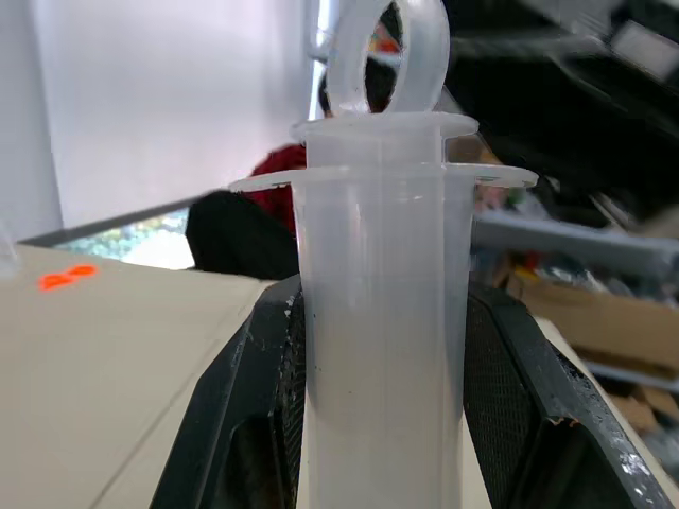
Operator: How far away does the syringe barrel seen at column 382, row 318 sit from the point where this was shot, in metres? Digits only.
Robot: 0.081
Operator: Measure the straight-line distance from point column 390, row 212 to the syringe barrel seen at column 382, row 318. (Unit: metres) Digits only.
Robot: 0.021
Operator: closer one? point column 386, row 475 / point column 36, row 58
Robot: point column 386, row 475
